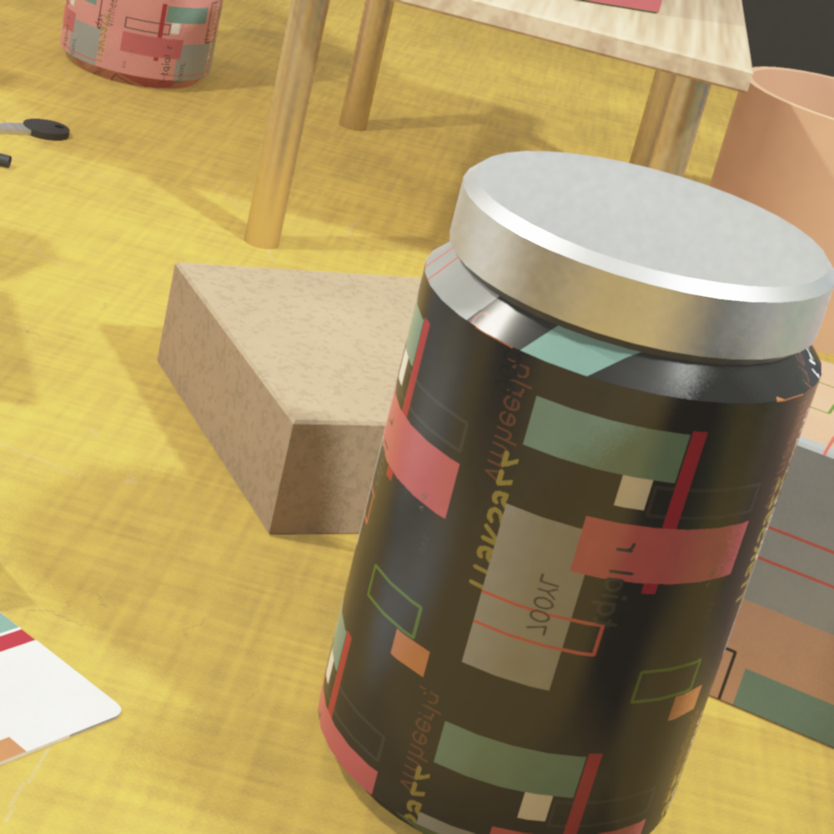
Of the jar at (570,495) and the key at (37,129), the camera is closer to the jar.
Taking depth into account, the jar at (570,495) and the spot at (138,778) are 107 millimetres apart.
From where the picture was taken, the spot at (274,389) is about 453 millimetres away.
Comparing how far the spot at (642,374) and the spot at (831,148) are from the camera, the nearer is the spot at (642,374).
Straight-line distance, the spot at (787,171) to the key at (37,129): 292 millimetres.
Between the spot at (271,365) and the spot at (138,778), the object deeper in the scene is the spot at (271,365).
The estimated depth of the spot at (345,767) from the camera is 358 millimetres.
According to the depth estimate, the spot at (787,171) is 663 millimetres from the camera.
